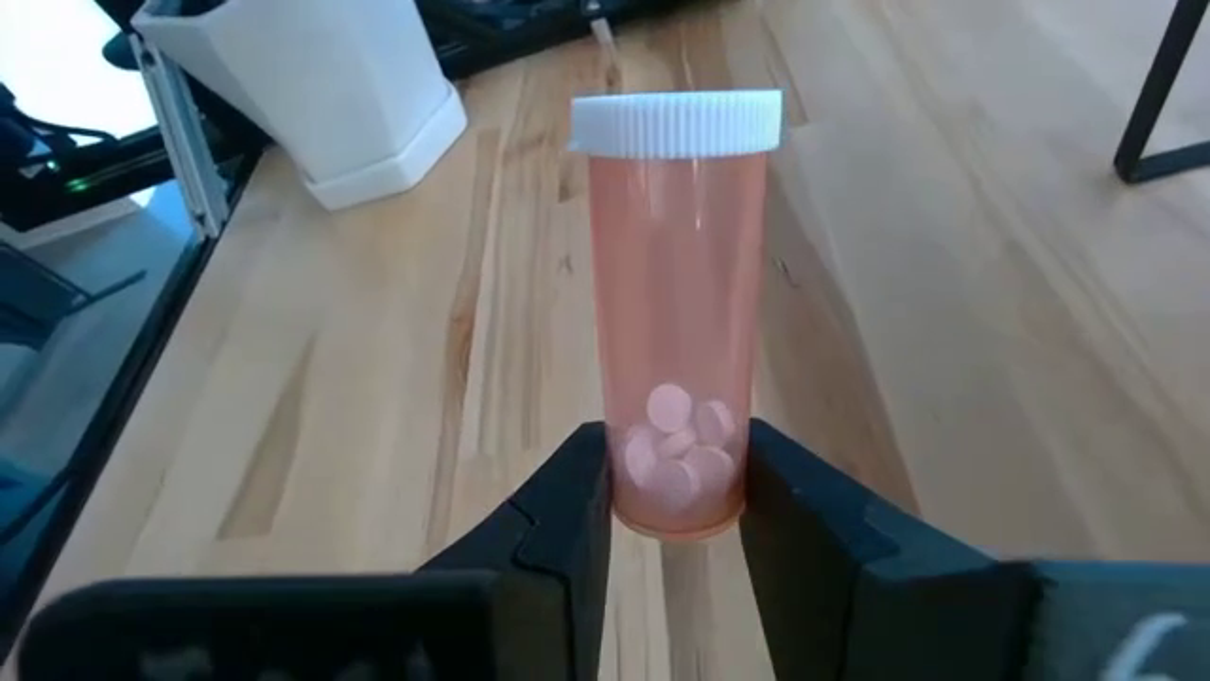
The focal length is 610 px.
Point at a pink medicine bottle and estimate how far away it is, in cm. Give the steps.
Pixel: (675, 322)
Edge pixels: (676, 93), (676, 540)
Size in pixels = 540 − 93 = 447 px
Actual size ≈ 6.2 cm
Distance from the camera = focal length × actual size ÷ size in pixels = 610 × 6.2 ÷ 447 = 8.5 cm
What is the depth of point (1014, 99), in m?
0.291
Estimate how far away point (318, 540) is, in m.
0.267
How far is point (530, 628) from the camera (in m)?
0.047
